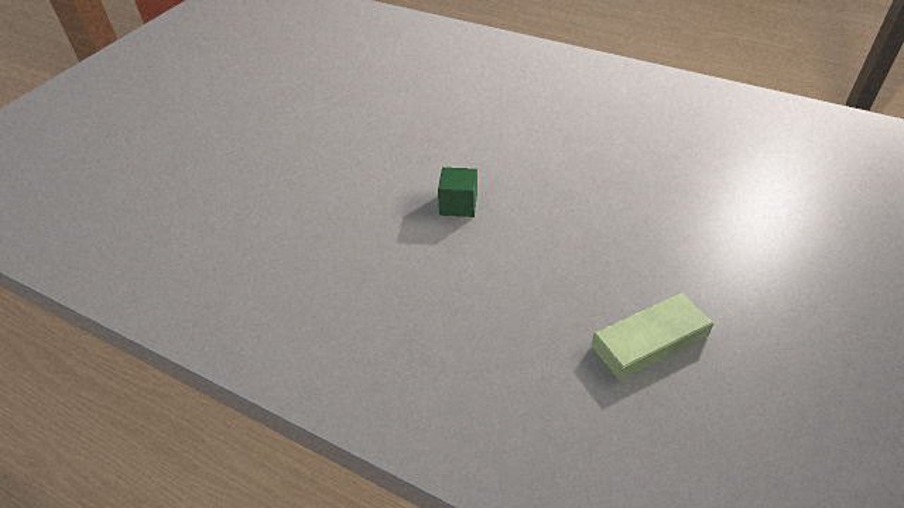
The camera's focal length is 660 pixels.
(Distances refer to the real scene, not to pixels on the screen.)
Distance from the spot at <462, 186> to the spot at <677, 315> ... 21.8 cm
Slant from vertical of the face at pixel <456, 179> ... 90°
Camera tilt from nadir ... 44°
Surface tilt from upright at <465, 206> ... 0°
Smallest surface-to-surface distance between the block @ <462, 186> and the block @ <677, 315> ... 17.4 cm
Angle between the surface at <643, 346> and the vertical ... 89°
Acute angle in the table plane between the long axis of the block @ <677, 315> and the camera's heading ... 65°
